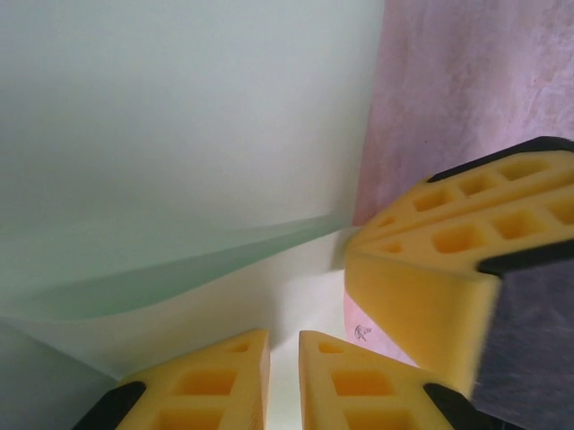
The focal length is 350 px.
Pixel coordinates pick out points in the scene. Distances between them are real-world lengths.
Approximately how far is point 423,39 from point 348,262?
0.252 feet

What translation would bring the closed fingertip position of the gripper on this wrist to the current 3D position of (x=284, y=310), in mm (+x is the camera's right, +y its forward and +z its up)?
(0, 4, 9)

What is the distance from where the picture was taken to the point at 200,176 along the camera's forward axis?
0.228 ft

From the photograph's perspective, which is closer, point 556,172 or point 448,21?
point 556,172

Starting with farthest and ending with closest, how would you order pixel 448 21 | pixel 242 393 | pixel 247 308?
1. pixel 448 21
2. pixel 247 308
3. pixel 242 393

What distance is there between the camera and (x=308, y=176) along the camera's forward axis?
91 millimetres

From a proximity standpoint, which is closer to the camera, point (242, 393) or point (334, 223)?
point (242, 393)

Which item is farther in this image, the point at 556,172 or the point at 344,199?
the point at 344,199

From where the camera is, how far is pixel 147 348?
2.78 inches

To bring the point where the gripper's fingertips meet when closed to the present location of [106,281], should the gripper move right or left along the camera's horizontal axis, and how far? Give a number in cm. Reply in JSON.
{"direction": "left", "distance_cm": 3.2}

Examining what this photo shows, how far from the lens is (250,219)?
0.266 ft

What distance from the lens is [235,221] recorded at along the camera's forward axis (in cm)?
7.8

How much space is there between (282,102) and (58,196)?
4.8 cm

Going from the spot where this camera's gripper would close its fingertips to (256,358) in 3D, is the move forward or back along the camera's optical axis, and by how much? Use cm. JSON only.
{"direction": "back", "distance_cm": 2.0}

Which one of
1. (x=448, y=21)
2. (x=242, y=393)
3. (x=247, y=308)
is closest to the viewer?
(x=242, y=393)

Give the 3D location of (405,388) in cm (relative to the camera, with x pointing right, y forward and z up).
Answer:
(2.2, 6.3, -3.1)

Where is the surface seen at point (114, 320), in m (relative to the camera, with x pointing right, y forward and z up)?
(-0.031, 0.065, -0.019)

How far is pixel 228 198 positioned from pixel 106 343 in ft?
0.119

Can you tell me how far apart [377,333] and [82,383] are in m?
0.109

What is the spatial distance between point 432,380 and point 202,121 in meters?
0.065

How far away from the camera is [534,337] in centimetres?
6.0

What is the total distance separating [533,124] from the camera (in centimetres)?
22.2

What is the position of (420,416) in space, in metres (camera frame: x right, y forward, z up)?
(0.022, 0.056, -0.032)

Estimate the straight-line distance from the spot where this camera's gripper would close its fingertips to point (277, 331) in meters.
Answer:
0.005

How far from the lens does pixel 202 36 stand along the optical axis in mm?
63

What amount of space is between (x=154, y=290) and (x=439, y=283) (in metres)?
0.054

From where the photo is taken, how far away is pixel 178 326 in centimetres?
7.5
